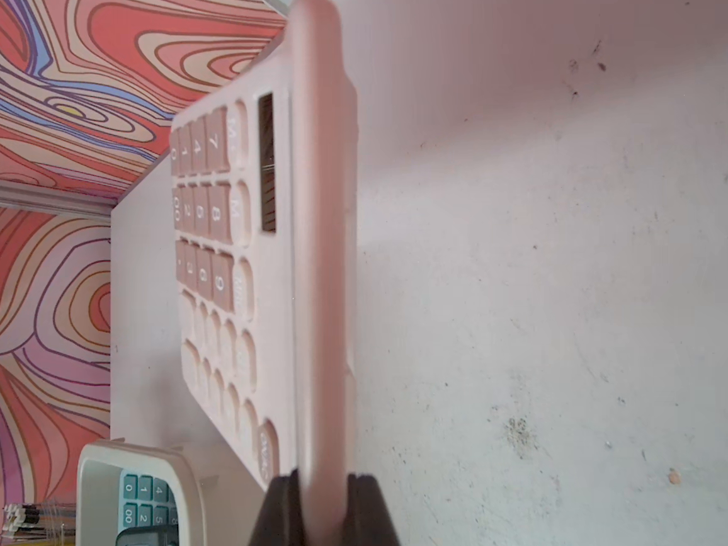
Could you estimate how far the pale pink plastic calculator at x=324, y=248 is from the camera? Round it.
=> approximately 0.08 meters
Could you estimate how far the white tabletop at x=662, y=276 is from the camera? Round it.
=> approximately 0.22 meters
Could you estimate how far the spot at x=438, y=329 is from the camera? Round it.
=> approximately 0.30 meters
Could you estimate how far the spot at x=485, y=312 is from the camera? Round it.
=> approximately 0.28 meters
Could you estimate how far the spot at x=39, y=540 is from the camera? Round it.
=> approximately 0.43 meters
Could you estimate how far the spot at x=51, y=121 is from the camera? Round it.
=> approximately 0.56 meters
